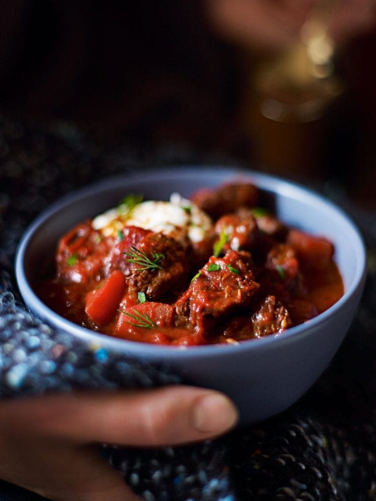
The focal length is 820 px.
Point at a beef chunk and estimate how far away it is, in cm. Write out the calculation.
Location: (218, 290)
Edge pixels: (182, 321), (249, 261)
Apparent size = √((249 - 182)² + (321 - 261)²) = 90 px
True size ≈ 3.7 cm
Distance from the camera = focal length × true size / apparent size = 820 × 3.7 / 90 = 33.7 cm
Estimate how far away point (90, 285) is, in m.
0.368
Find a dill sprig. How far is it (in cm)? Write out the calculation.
Location: (139, 319)
Edge pixels: (118, 309), (156, 326)
Apparent size = √((156 - 118)² + (326 - 309)²) = 42 px
True size ≈ 1.7 cm
Distance from the camera = focal length × true size / apparent size = 820 × 1.7 / 42 = 33.2 cm
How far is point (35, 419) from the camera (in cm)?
30.2
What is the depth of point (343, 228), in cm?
38.9
